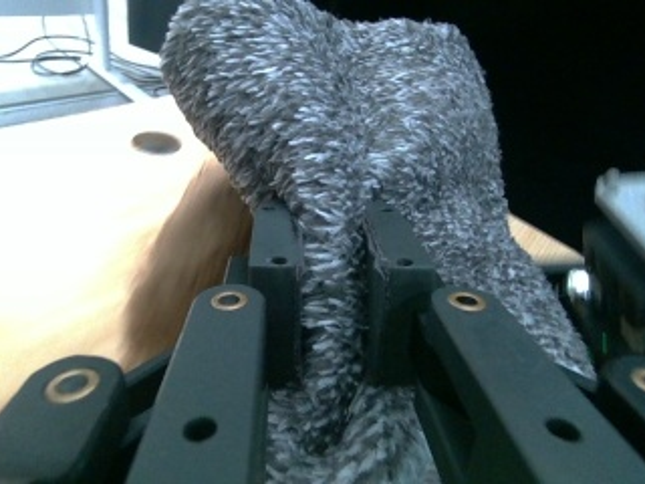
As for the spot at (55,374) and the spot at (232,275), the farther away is the spot at (232,275).
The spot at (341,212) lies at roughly 99mm from the camera.
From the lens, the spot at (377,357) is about 89mm away.
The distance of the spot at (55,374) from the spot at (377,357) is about 57mm.
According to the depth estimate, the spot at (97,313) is 270mm from the camera.
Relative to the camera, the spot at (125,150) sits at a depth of 415mm.
